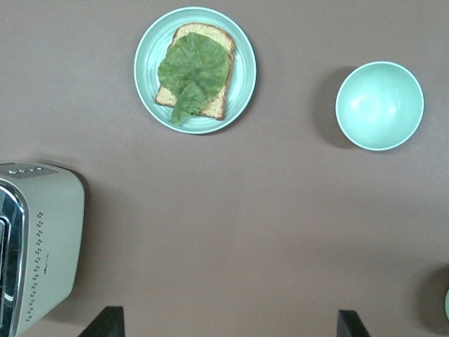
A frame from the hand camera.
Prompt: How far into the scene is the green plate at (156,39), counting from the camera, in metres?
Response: Roughly 0.592 metres.

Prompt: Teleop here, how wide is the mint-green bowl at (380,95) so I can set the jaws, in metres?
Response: Roughly 0.132 metres.

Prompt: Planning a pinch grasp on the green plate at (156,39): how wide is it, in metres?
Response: Roughly 0.199 metres.

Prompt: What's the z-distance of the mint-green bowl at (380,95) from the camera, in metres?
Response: Roughly 0.593 metres.

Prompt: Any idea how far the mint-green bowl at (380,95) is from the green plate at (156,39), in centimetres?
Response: Roughly 38.0 centimetres.

